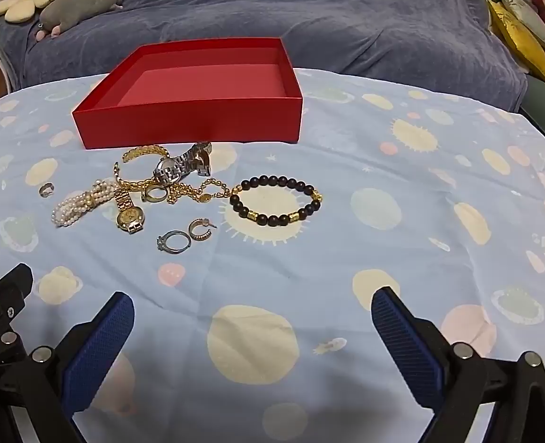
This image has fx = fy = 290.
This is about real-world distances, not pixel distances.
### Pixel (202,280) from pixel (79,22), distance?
1324 millimetres or so.

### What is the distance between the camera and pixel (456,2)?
It's 890 millimetres away.

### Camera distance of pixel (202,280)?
About 183 millimetres from the camera.

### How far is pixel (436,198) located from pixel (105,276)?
roughly 290 millimetres

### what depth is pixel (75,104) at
That's 350 millimetres.

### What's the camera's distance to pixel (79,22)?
Estimated at 811 millimetres.

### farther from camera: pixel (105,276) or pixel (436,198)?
Pixel (436,198) is further away.

